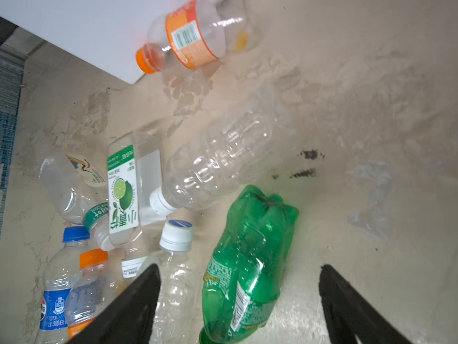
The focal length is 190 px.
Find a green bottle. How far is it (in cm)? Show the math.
Location: (242, 278)
Opposite edges: (211, 258), (280, 284)
Size in pixels = sqrt((280 - 211)^2 + (284 - 258)^2) = 74 px
True size ≈ 6.3 cm
Depth = focal length * true size / size in pixels = 190 * 6.3 / 74 = 16.2 cm
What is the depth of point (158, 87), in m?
0.291
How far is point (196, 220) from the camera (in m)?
0.231
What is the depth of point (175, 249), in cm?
18.6
